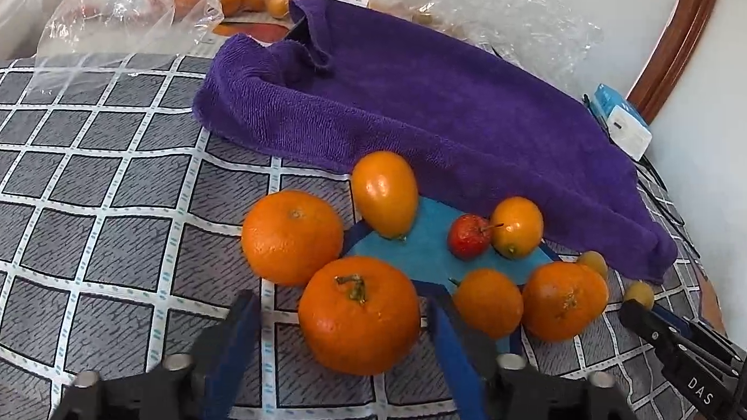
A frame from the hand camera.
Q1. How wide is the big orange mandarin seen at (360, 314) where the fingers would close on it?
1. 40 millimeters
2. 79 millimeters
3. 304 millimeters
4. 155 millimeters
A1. 1

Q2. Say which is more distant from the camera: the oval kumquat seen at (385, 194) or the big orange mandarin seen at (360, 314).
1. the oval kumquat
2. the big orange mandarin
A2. 1

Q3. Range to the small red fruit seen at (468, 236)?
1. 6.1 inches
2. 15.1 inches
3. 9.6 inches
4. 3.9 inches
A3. 1

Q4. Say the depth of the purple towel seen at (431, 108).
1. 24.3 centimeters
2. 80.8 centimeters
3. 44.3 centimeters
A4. 1

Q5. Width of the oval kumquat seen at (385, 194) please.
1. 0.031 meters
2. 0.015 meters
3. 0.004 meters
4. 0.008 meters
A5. 1

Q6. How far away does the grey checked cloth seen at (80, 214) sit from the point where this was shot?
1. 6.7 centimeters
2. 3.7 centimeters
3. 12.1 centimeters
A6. 3

